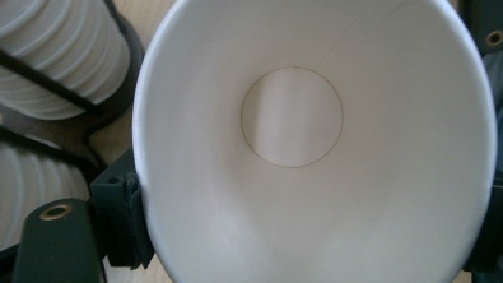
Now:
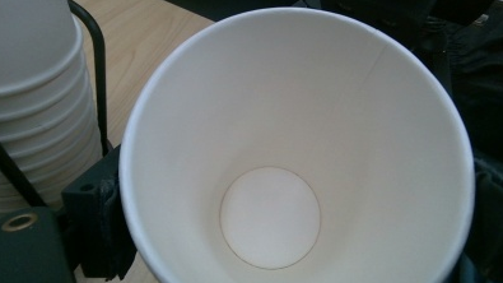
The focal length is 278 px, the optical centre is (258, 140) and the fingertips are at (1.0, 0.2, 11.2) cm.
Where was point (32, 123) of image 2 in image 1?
[12, 9]
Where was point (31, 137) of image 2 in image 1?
[21, 27]
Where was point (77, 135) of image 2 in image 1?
[77, 14]
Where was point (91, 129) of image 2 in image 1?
[90, 2]
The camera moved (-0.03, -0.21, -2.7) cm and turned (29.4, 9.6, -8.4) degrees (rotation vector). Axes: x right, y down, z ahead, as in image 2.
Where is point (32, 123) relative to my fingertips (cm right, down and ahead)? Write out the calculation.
In image 1: (12, 9)
Lens distortion: small
Without the rotation = (12, 9) rotated by (-29.4, -9.6, 8.4) degrees = (-28, 114)
Disparity in x = -28 − 32 = -60 px
Pixels from centre = -28 − 258 = -286 px
Depth = (focal length × move right − pixels from centre × move ahead) ÷ disparity = (278 × (-0.03) − (-286) × (-2.7)) ÷ (-60) = (-8.34 − 772.2) ÷ (-60) = -780.54 ÷ (-60) = 13.0 cm
Right of the camera = (x − centre x) × depth ÷ focal length = (32 − 258) × 13.0 ÷ 278 = -10.6 cm
Down from the camera = (y − centre y) × depth ÷ focal length = (123 − 140) × 13.0 ÷ 278 = -0.8 cm
From the fingertips = (right, down, depth) − fingertips = (-10.6, -0.8, 13.0) − (1.0, 0.2, 11.2) = (-11.6, -1.0, 1.8) cm
Between the fingers? no
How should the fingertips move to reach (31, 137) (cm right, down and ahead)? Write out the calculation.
In image 1: (21, 27)
Lens distortion: small
Without the rotation = (21, 27) rotated by (-29.4, -9.6, 8.4) degrees = (-29, 131)
Disparity in x = -29 − 31 = -60 px
Pixels from centre = -29 − 258 = -287 px
Depth = (focal length × move right − pixels from centre × move ahead) ÷ disparity = (278 × (-0.03) − (-287) × (-2.7)) ÷ (-60) = (-8.34 − 774.9) ÷ (-60) = -783.24 ÷ (-60) = 13.1 cm
Right of the camera ≈ -10.9 cm
Down from the camera ≈ -0.2 cm
From the fingertips = (right, down, depth) − fingertips = (-10.9, -0.2, 13.1) − (1.0, 0.2, 11.2) = (-11.9, -0.4, 1.9) cm
Between the fingers? no
